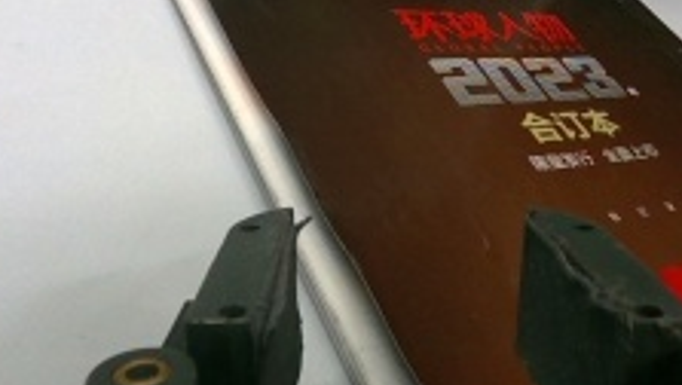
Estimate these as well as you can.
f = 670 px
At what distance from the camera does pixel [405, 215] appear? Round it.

about 17 centimeters

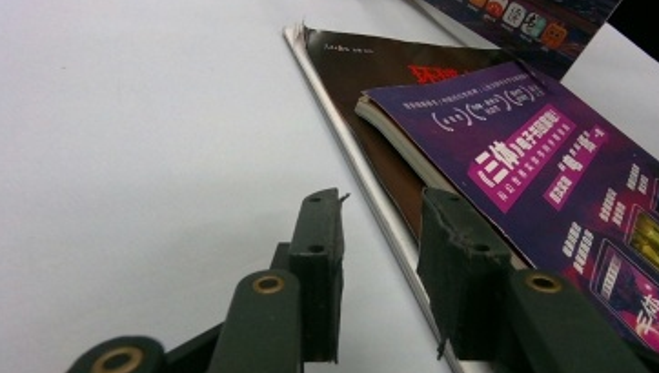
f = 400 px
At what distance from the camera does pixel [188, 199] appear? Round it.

about 14 centimeters

